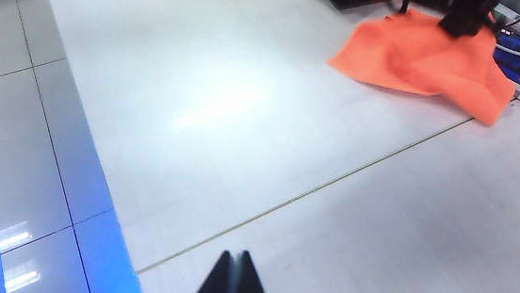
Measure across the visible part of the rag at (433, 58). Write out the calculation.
Physical span: about 21.1 cm
Opposite edges: (353, 32), (512, 85)
Apparent span = sqrt((512 - 353)^2 + (85 - 32)^2) = 168 px
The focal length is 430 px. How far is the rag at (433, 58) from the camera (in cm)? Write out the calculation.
Depth = focal length * physical span / apparent span = 430 * 21.1 / 168 = 54.0 cm
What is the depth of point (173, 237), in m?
0.408
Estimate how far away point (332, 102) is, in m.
0.530
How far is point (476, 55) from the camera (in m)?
0.540
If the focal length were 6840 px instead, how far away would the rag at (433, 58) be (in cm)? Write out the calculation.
Depth = focal length * physical span / apparent span = 6840 * 21.1 / 168 = 859.1 cm
